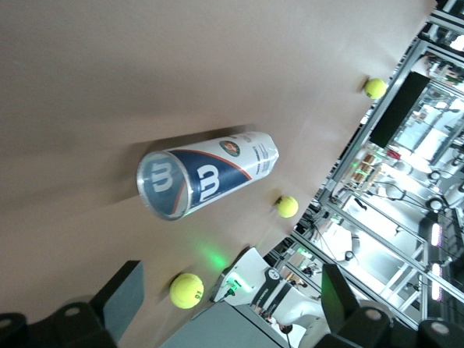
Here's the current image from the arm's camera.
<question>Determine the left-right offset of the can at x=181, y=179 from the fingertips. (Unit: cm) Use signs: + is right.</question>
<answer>-6.0</answer>
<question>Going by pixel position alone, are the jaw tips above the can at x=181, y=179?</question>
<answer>no</answer>
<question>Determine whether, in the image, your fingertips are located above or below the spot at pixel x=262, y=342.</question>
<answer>above</answer>
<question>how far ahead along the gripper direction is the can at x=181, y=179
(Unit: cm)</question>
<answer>14.0</answer>
